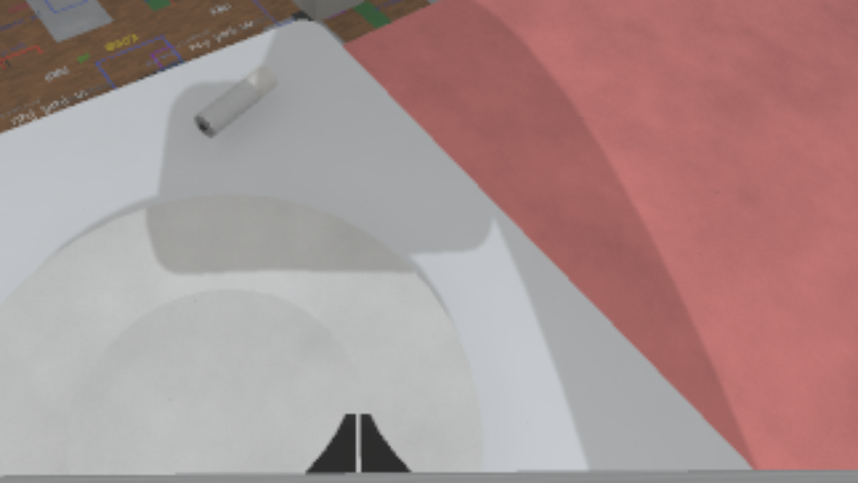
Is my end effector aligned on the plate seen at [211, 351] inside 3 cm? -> no
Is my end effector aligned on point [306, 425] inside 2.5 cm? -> no
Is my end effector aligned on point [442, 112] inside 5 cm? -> no
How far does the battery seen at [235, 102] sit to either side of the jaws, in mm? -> Around 64 mm left.
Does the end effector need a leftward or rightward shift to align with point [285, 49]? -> Confirmed: left.
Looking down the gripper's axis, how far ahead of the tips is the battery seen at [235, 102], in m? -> About 0.191 m along the axis.
